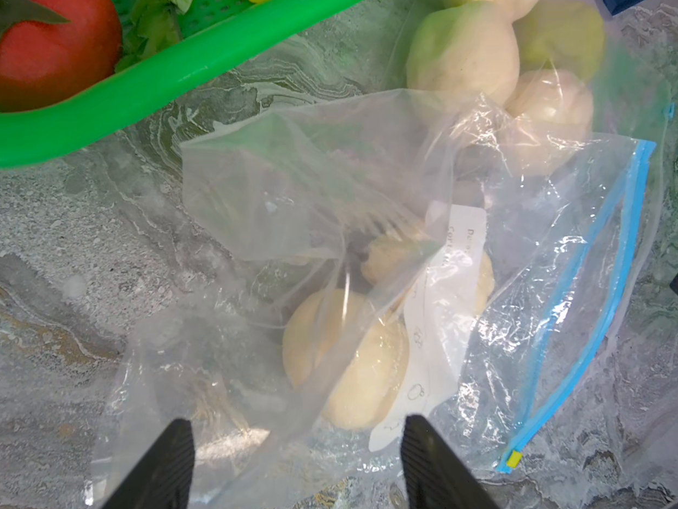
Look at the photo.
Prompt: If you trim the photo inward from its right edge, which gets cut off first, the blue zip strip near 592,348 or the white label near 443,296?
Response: The blue zip strip.

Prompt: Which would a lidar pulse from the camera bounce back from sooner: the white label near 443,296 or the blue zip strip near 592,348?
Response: The white label.

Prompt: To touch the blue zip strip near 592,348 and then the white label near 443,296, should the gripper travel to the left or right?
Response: Left.

